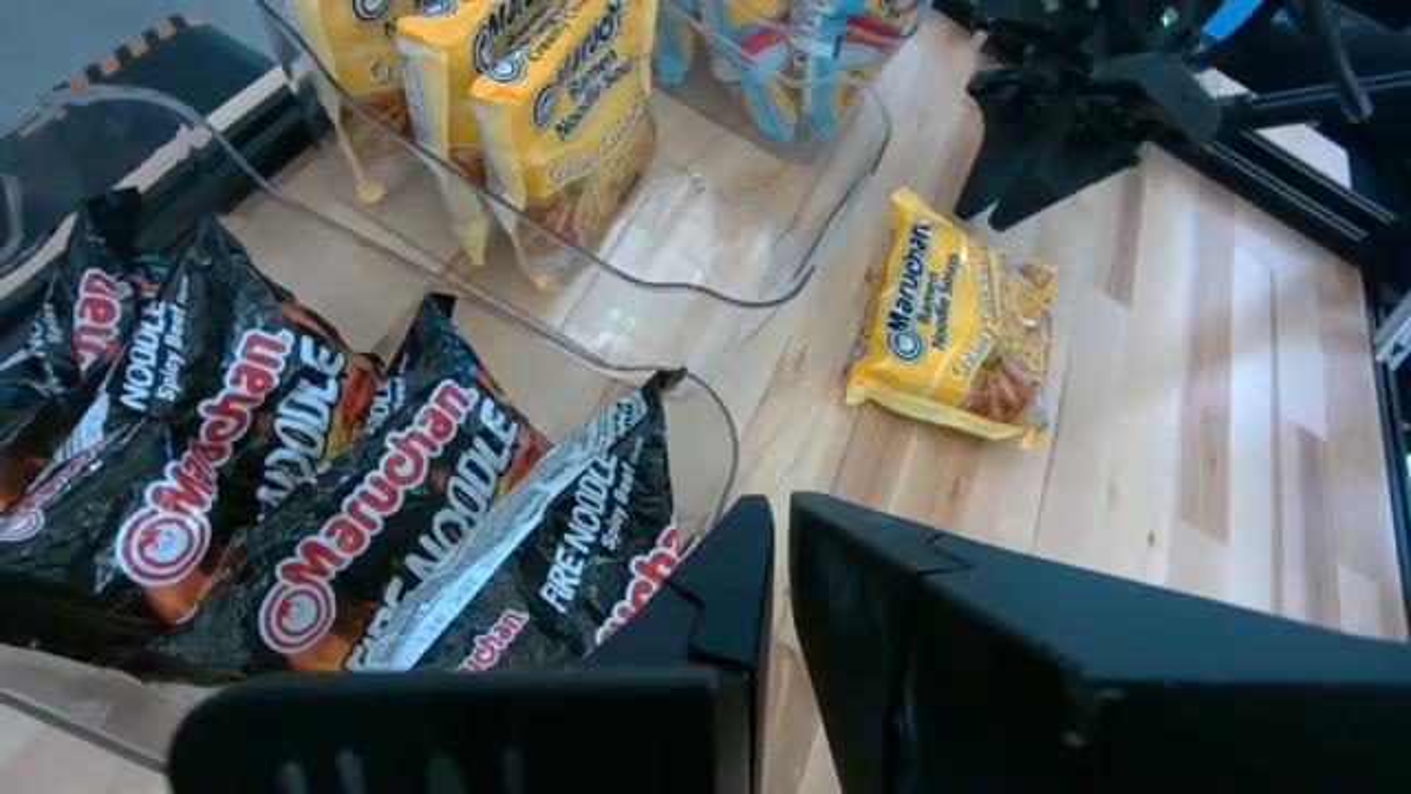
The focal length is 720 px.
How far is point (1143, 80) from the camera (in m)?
0.340
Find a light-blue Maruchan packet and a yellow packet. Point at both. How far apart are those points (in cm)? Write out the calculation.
Light-blue Maruchan packet: pixel (752, 62), depth ≈ 44.6 cm
Yellow packet: pixel (957, 327), depth ≈ 41.4 cm
Offset across the image ≈ 20.6 cm
Depth offset = 44.6 - 41.4 = 3.2 cm
Straight-line distance = √(offset across the image² + depth offset²) = √(20.6² + 3.2²) = 20.8 cm
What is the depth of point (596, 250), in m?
0.400
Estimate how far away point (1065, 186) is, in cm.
40.4
